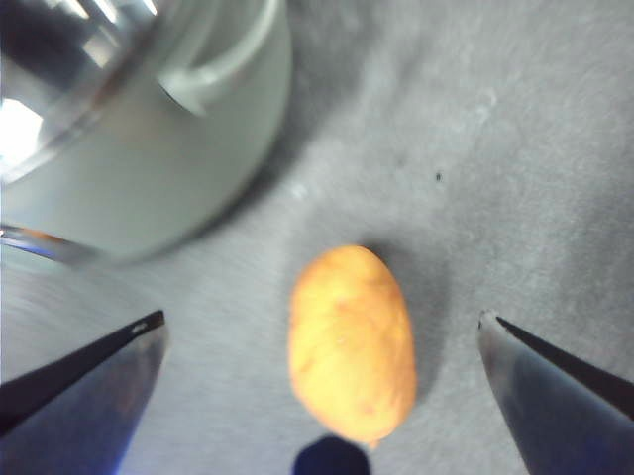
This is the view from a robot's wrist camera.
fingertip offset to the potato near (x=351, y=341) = 0.5 inches right; 1.8 inches down; 2.2 inches forward
